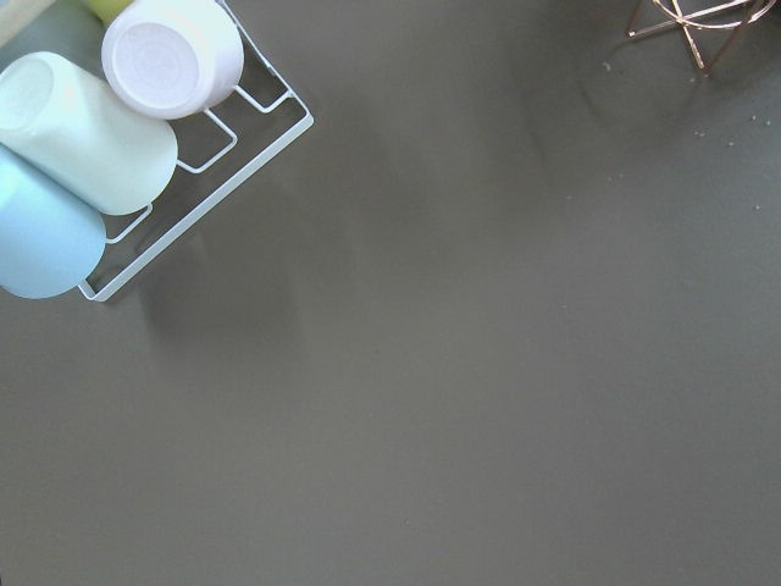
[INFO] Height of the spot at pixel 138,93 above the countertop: 15 cm.
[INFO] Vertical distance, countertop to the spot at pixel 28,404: 0 cm.
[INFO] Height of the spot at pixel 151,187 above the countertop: 9 cm.
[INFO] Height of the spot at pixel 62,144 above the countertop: 15 cm.
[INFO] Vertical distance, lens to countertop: 41 cm.
